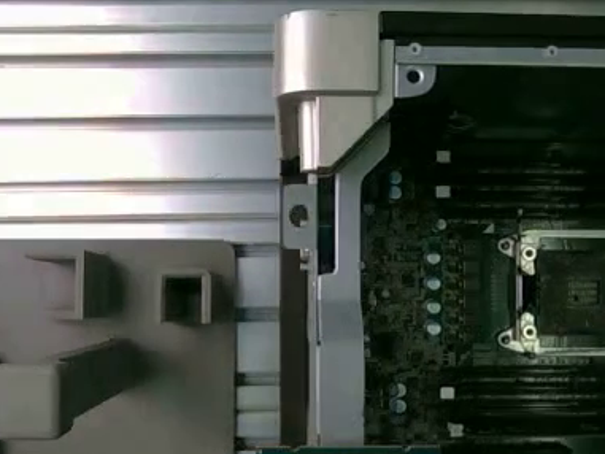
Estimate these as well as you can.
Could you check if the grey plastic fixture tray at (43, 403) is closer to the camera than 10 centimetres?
No.
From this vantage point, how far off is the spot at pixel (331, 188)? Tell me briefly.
Depth: 24.1 centimetres.
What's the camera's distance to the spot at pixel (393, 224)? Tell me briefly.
37.6 centimetres.
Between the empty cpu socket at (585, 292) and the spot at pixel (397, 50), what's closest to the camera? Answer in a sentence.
The spot at pixel (397, 50) is in front.
